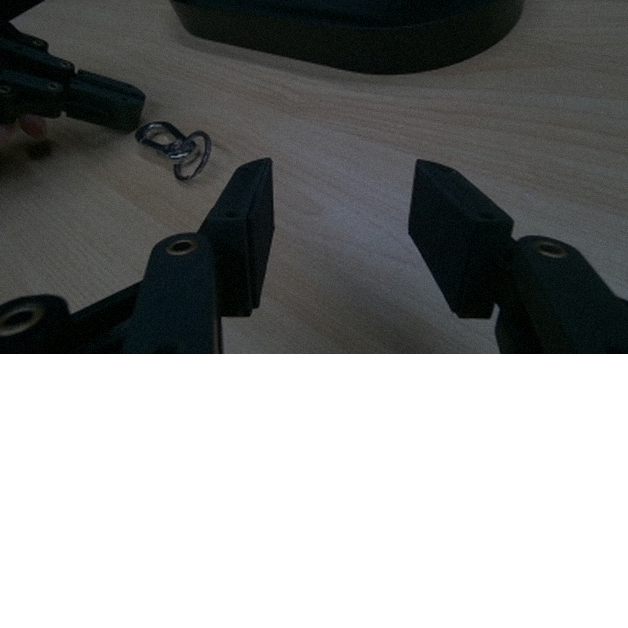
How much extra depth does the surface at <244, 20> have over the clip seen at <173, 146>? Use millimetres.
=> about 37 mm
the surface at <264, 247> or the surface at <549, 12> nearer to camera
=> the surface at <264, 247>
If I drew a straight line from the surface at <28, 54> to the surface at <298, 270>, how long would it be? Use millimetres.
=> about 207 mm
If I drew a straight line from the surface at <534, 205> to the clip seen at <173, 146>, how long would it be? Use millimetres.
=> about 187 mm
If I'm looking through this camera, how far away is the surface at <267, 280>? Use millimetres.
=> about 146 mm
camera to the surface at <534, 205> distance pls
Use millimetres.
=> about 141 mm
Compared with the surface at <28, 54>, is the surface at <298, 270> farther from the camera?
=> no
